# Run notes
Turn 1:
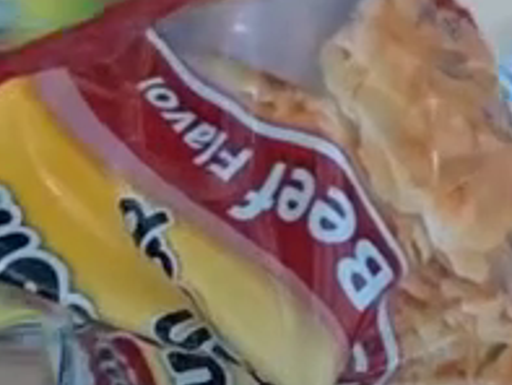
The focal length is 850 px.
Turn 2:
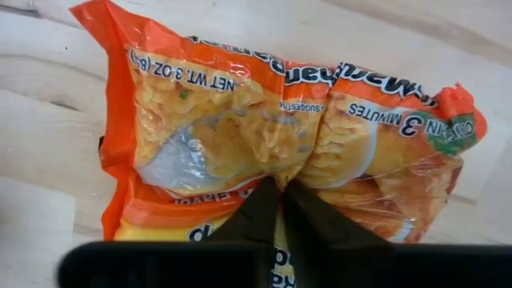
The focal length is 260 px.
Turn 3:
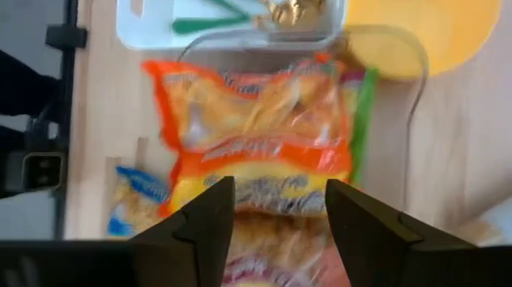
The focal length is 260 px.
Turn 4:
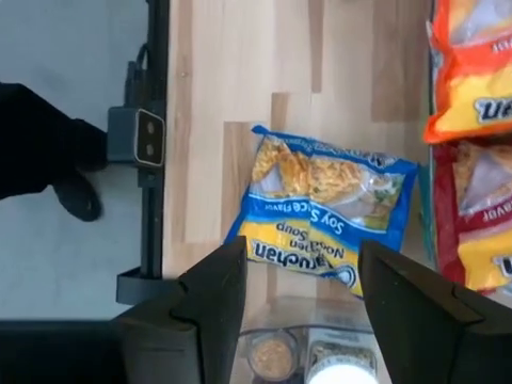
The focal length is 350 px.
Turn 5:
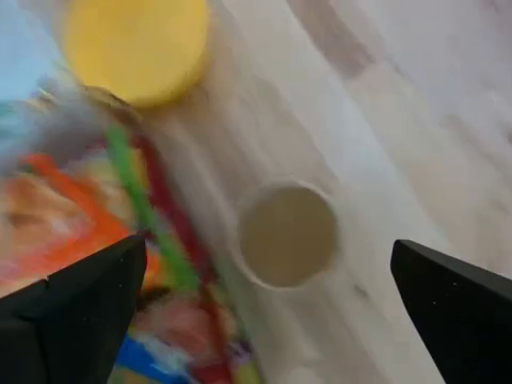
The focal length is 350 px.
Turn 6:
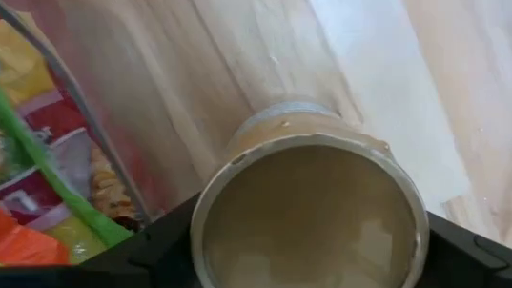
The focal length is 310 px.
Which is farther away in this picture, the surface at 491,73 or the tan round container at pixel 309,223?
The surface at 491,73.

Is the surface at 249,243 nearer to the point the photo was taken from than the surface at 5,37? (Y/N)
Y.

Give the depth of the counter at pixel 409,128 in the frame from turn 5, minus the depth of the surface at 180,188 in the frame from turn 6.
81mm.

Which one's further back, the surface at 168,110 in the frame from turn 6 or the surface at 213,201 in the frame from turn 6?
The surface at 168,110 in the frame from turn 6.

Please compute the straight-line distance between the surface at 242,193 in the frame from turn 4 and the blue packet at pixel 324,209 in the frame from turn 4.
87mm.

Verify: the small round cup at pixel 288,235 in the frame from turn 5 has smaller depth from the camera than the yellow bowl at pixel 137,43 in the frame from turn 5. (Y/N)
Y.

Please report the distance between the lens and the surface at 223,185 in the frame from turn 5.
295mm.

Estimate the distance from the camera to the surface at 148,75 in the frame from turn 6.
175mm.

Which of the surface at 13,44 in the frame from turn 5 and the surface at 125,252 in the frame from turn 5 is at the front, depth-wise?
The surface at 125,252 in the frame from turn 5.

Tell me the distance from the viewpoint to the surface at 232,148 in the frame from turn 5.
294mm.

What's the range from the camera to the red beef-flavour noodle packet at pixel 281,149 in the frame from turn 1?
111mm.

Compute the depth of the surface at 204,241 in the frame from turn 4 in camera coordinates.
318mm.

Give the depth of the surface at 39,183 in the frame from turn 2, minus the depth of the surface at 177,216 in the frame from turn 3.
55mm.

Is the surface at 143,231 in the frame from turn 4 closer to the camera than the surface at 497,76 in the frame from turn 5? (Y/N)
N.

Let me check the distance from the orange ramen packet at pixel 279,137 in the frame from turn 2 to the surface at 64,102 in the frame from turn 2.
98mm.

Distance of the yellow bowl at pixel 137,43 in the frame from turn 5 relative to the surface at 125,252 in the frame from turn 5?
235mm.

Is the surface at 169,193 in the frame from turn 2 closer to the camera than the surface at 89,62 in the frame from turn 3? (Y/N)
Y.

